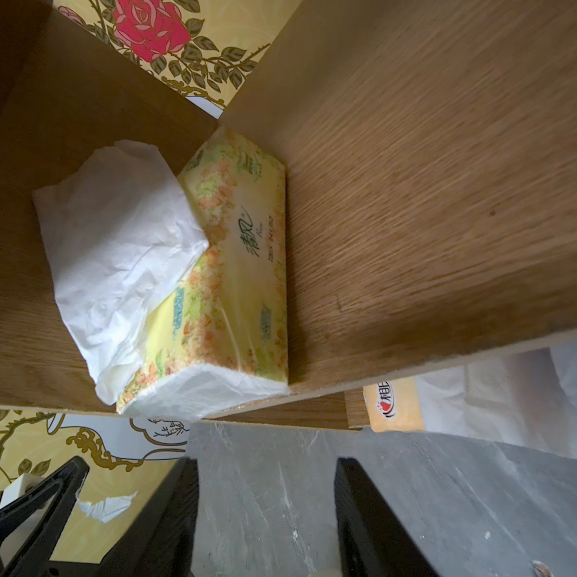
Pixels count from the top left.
Query: Hit the white tissue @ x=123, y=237 from its right side, as seen in the image: would it move toward the picture's middle?
Result: no
Query: Suppose a half-photo thumbnail must include the white tissue. Which half, left or right, should it show?
Result: left
Query: With y measured upward from the image's bottom edge, which of the yellow floral tissue pack or the white tissue comes first when sorting by y descending?
Result: the white tissue
